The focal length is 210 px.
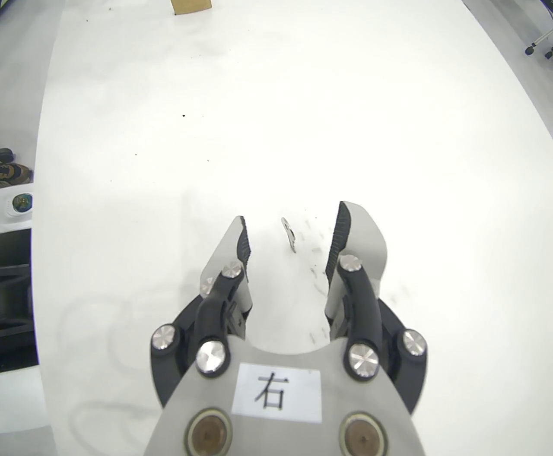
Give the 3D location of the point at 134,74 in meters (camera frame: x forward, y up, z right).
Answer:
(0.212, 0.149, -0.151)

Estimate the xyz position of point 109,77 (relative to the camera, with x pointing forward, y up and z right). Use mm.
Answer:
(211, 146, -179)

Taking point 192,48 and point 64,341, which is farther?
point 192,48

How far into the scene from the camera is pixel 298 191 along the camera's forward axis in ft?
0.597

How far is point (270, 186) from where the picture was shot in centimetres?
18.2

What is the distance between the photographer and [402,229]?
0.178 metres

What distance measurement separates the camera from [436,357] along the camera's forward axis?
0.151 meters

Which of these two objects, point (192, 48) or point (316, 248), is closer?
point (316, 248)

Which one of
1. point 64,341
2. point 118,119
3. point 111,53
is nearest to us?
point 64,341

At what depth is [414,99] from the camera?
219 millimetres

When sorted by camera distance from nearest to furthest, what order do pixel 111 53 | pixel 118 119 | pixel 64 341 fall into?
1. pixel 64 341
2. pixel 118 119
3. pixel 111 53

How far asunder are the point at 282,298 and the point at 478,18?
493 millimetres

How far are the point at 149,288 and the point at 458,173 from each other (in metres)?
0.299

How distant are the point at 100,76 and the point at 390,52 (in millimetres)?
332

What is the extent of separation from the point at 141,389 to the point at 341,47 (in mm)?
376

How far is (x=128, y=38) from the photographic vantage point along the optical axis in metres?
0.227

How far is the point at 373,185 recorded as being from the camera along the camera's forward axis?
187 mm

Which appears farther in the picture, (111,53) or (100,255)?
(111,53)

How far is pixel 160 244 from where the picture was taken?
166 millimetres

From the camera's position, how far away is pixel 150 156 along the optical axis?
0.612 ft

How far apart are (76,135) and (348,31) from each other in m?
0.323

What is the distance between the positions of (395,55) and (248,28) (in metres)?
0.178

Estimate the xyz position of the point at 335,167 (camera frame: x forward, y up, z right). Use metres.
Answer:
(0.190, 0.043, 0.055)
